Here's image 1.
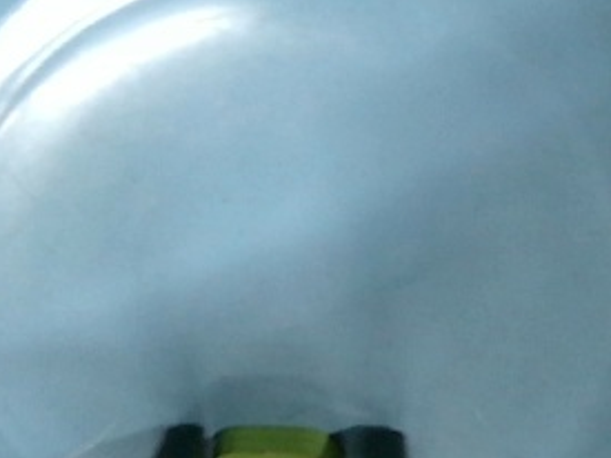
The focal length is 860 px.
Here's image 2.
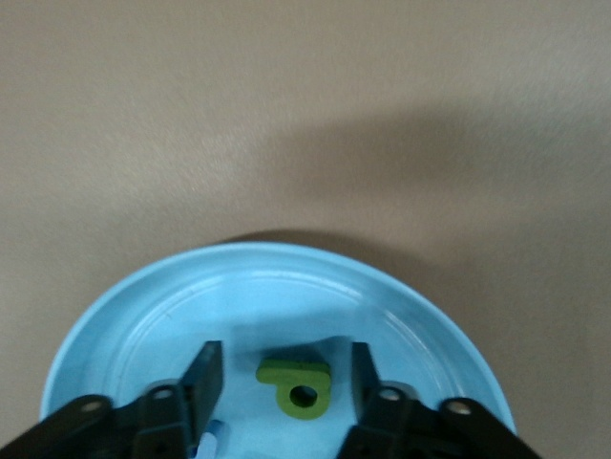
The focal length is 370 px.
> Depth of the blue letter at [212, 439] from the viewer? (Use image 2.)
171 mm
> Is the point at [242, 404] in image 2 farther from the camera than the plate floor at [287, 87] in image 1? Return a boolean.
True
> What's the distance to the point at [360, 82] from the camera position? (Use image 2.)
146 mm
